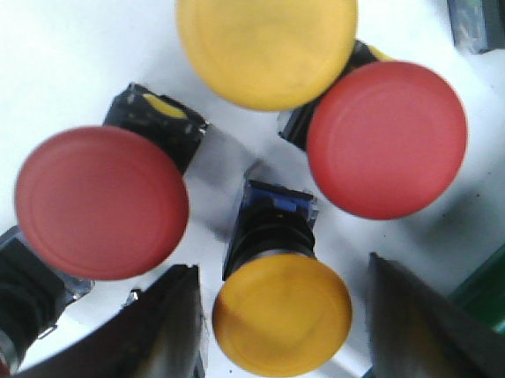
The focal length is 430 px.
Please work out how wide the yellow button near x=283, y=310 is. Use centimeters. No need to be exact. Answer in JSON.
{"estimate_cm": 4}
